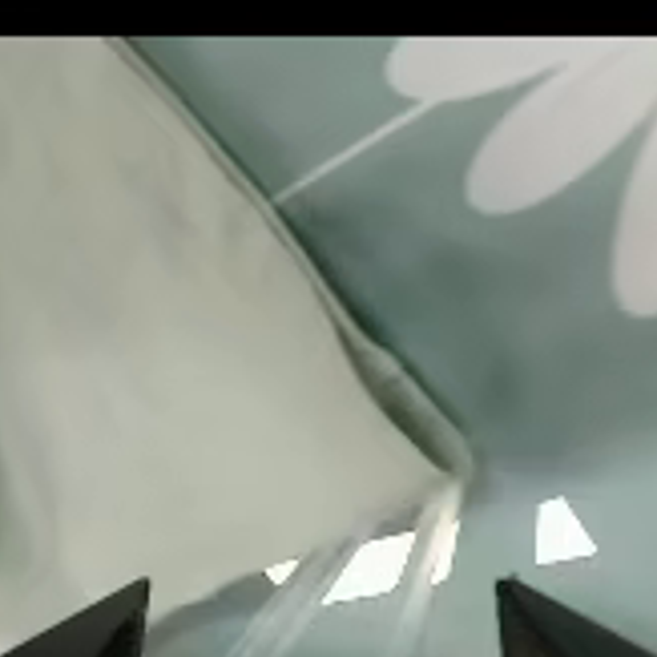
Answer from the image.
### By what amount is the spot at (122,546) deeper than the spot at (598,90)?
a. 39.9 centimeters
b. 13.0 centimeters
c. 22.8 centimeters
b.

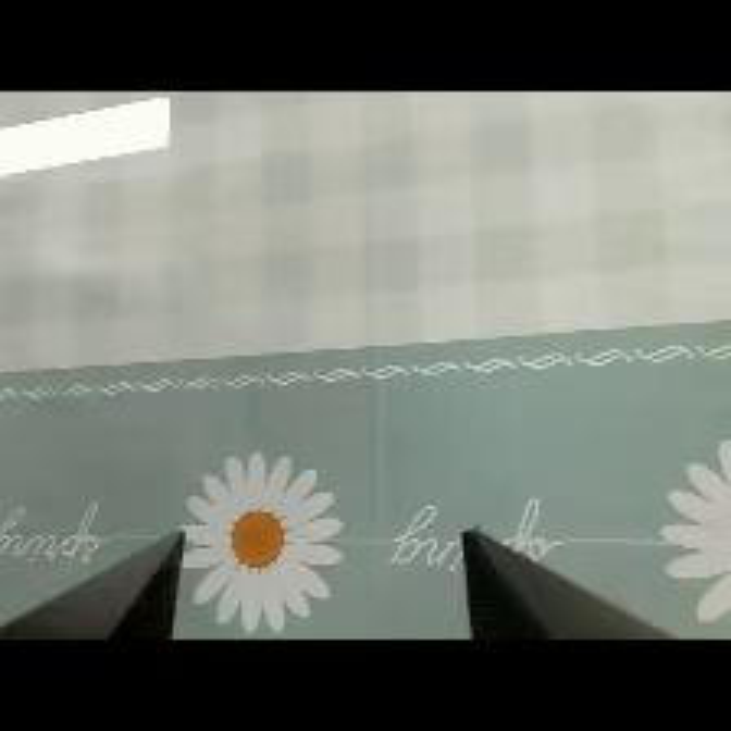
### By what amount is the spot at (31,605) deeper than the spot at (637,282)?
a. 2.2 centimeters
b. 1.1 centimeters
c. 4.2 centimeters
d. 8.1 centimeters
d.

